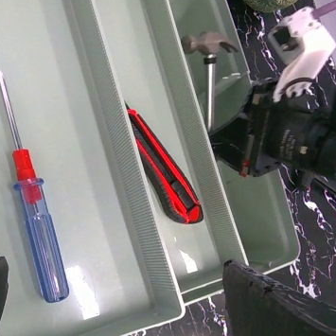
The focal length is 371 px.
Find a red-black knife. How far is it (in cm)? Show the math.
Location: (166, 168)
Edge pixels: (134, 109), (190, 224)
Span in pixels = √((190 − 134)² + (224 − 109)²) = 128 px
Physical span ≈ 13.9 cm
Distance = focal length × physical span ÷ span in pixels = 371 × 13.9 ÷ 128 = 40.3 cm
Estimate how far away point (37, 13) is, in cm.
32.0
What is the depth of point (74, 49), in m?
0.33
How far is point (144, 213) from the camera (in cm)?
29.9
